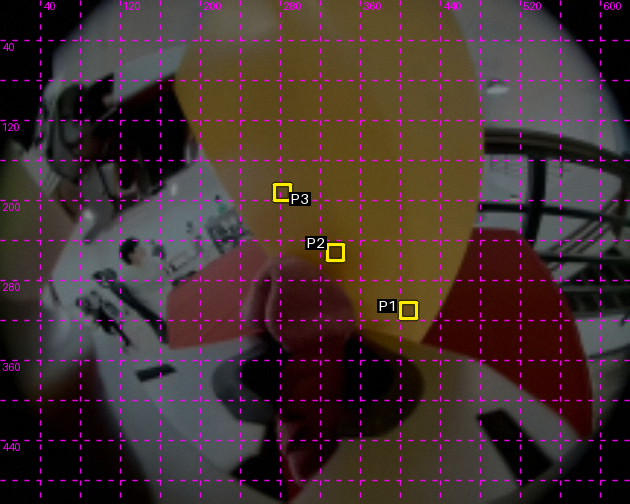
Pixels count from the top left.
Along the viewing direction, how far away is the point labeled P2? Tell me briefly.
Maybe 7.1 centimetres.

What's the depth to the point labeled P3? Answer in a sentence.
The depth is 6.5 centimetres.

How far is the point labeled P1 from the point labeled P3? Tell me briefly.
Around 10.3 centimetres, point to point.

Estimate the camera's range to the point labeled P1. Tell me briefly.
Estimated at 8.6 centimetres.

